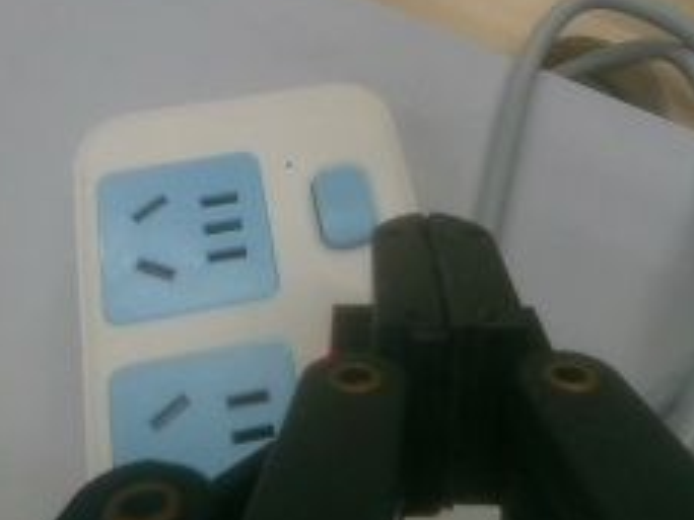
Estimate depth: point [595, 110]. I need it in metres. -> 0.187 m
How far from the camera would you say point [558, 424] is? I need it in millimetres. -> 64 mm
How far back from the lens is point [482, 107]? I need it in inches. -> 7.4 in
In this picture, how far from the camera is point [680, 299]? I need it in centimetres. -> 16.7 cm
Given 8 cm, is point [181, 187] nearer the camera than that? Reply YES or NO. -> NO
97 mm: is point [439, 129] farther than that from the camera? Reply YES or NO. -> YES
